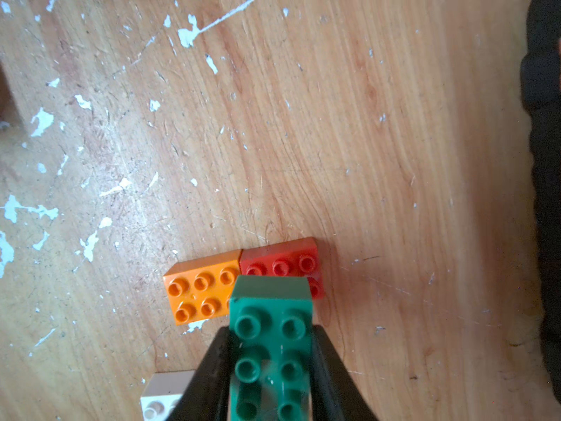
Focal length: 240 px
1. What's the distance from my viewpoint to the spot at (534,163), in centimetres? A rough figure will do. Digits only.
16
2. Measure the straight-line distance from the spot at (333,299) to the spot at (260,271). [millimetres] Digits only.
63
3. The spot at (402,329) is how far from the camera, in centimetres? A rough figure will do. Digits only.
18
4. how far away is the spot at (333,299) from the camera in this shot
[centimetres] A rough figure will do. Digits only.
17
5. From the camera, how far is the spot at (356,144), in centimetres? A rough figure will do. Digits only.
15
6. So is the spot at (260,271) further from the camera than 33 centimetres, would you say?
no
